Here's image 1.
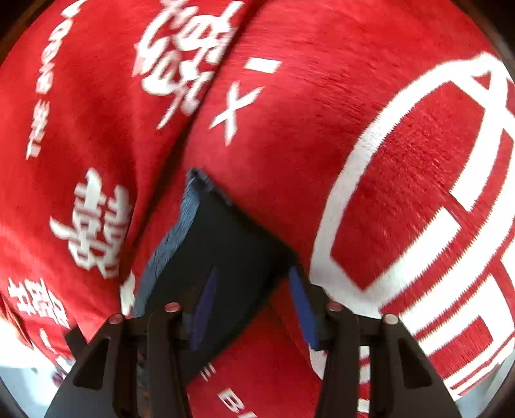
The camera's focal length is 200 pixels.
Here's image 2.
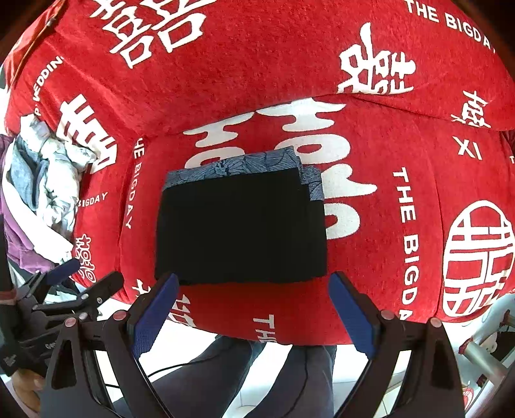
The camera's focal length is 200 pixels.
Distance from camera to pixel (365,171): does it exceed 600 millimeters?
Nope
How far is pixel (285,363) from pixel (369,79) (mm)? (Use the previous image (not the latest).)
distance from pixel (285,363) to pixel (369,79) is roughly 228 millimeters
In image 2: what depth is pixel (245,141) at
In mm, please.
From the lens, pixel (245,141) is about 385 millimeters away.
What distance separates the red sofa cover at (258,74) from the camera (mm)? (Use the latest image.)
Seen from the camera, the red sofa cover at (258,74) lies at a depth of 287 millimeters.
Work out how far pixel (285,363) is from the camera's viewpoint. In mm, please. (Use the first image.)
Pixel (285,363) sits 136 millimeters from the camera.
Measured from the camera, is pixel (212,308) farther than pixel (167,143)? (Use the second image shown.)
Nope
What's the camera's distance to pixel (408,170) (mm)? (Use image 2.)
Pixel (408,170) has a depth from the camera of 286 millimeters.
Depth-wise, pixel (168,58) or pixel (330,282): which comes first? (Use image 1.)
Measured from the camera, the closer of pixel (168,58) and pixel (330,282) is pixel (330,282).
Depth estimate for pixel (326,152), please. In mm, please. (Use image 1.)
From where the picture was taken, pixel (326,152) is about 124 millimeters away.
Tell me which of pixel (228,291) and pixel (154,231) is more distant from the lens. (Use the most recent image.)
Between pixel (228,291) and pixel (154,231), the one lying at greater depth is pixel (154,231).
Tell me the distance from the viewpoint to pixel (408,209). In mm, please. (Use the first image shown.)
Pixel (408,209) appears at a camera distance of 86 millimeters.
